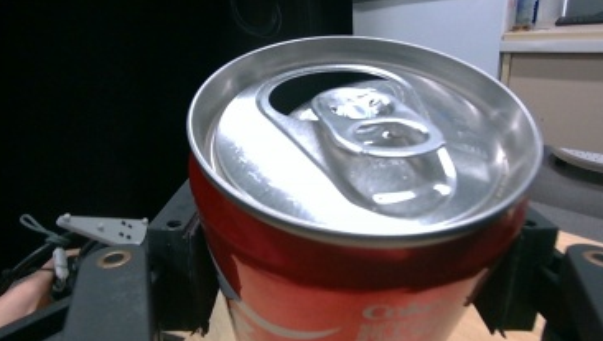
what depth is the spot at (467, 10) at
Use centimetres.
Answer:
140.1 centimetres or so.
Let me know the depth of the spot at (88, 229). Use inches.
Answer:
Roughly 11.9 inches from the viewpoint.
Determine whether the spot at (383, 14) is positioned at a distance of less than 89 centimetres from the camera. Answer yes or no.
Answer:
no
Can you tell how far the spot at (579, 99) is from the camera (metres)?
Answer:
1.275 metres, roughly.
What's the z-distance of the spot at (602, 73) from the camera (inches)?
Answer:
Looks like 47.3 inches.
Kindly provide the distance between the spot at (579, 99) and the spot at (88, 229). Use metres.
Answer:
Just about 1.564 metres.
